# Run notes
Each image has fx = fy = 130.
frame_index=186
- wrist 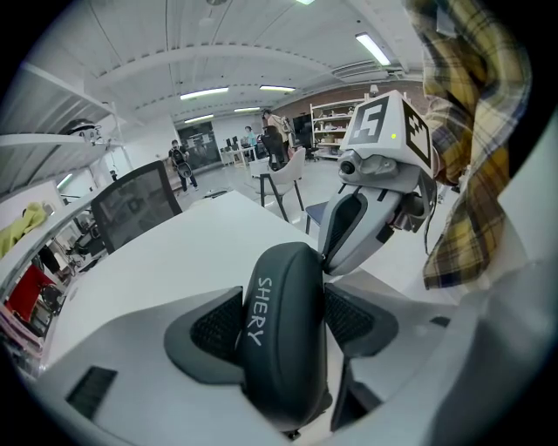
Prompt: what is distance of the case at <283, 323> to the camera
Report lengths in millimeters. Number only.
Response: 81

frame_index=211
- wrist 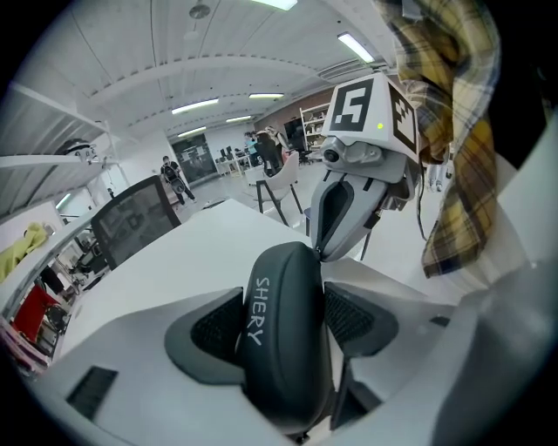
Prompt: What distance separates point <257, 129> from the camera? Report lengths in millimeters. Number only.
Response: 5199

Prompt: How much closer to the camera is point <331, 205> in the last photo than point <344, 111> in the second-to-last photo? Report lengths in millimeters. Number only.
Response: 3029

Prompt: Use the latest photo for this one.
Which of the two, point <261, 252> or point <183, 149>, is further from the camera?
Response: point <183, 149>

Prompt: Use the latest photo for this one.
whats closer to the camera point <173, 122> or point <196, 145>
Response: point <173, 122>

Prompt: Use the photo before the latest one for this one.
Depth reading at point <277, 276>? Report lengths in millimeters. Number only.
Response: 106

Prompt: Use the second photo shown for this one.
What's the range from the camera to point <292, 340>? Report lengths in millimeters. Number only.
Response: 72

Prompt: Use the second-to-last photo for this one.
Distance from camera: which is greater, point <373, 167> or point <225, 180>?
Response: point <225, 180>

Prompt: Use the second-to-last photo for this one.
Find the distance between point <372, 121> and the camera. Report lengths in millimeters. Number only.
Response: 94

